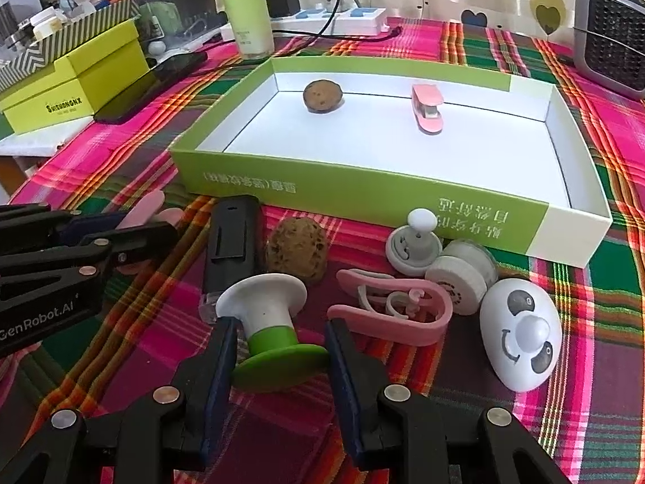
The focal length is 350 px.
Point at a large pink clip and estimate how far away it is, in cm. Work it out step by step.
Pixel: (405, 302)
Edge pixels: (384, 339), (396, 278)
Size in pixels = √((396 − 384)² + (339 − 278)²) = 62 px
Actual size ≈ 2.4 cm
Distance = focal length × actual size ÷ size in pixels = 350 × 2.4 ÷ 62 = 13.5 cm
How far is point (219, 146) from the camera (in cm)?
23.8
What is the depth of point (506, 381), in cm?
9.9
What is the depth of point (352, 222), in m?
0.176
